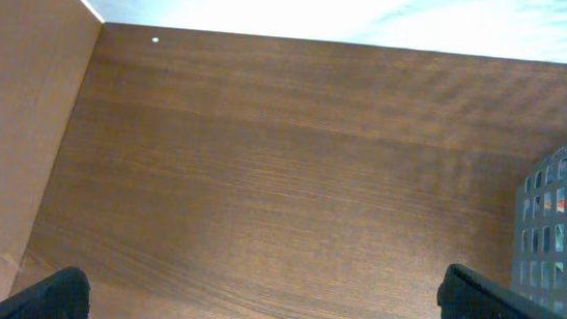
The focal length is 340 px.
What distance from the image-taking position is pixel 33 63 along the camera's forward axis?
48.0 cm

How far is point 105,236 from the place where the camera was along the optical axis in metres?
0.496

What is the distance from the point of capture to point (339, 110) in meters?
0.508

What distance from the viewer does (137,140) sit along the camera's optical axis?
1.747 feet

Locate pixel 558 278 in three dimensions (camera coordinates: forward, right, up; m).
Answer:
(0.318, 0.260, -0.113)

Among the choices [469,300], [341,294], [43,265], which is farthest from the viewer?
[43,265]

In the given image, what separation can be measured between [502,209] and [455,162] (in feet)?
0.276

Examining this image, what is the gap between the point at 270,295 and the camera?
0.448 metres

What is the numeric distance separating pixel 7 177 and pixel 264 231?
372 mm

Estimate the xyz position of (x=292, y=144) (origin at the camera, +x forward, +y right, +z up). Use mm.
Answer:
(502, 14, 22)

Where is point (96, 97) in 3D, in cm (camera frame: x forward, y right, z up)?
(56.3, -31.6, 10.4)

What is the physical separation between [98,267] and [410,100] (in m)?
0.521

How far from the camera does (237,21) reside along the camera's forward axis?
0.534 m

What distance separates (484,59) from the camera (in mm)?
504

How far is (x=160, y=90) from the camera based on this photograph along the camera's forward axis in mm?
553

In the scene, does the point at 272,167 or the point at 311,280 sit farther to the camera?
the point at 272,167

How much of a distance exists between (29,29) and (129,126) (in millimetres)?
185

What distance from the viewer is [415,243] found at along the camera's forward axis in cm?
44.5

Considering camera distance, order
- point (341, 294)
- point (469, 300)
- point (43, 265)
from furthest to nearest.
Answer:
point (43, 265), point (341, 294), point (469, 300)

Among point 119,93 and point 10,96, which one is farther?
point 119,93

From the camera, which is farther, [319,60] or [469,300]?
[319,60]

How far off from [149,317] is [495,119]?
559 mm

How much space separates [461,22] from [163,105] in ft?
1.478
